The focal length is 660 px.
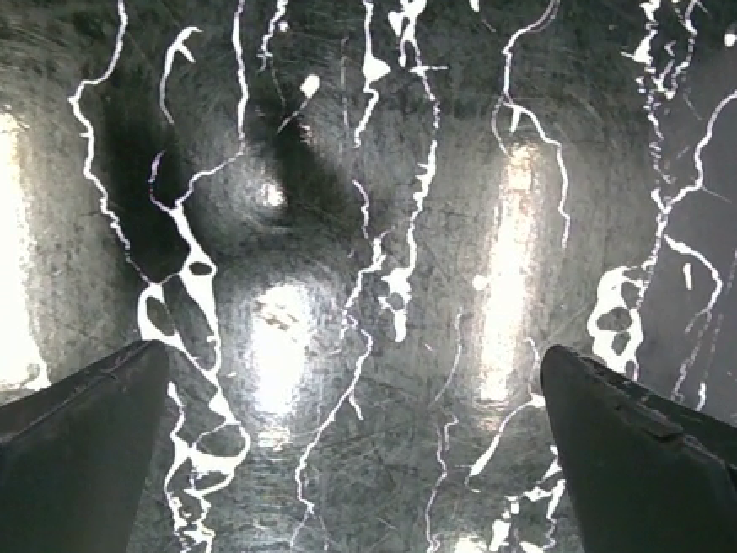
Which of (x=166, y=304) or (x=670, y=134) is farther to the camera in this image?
(x=670, y=134)

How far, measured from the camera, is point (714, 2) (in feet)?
0.759

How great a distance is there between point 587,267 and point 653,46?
0.265ft

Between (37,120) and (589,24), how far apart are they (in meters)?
0.175

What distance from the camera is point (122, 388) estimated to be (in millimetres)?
122

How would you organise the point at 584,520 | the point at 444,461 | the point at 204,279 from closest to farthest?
the point at 584,520 → the point at 204,279 → the point at 444,461

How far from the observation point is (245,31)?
0.624 feet

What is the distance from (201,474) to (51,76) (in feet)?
0.442

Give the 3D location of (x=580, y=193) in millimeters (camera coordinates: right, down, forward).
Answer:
(76, -30, 237)

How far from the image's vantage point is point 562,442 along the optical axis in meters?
0.142

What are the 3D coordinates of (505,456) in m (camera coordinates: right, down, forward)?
(0.054, 0.071, 0.259)

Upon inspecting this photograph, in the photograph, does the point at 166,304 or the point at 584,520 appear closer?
the point at 584,520

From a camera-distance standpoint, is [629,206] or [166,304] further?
[629,206]

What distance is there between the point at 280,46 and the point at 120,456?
126 mm

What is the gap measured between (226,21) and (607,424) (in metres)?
0.148

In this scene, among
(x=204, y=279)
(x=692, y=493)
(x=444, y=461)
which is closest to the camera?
(x=692, y=493)

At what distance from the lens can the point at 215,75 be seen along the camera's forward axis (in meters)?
0.191

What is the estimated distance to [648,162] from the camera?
0.241 meters

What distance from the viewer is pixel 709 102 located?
9.51 inches

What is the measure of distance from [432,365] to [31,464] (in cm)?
16.5

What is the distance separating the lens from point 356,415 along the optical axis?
0.235 metres

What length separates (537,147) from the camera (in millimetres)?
227

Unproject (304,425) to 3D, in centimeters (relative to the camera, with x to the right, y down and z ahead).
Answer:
(-2.2, 5.2, 23.0)
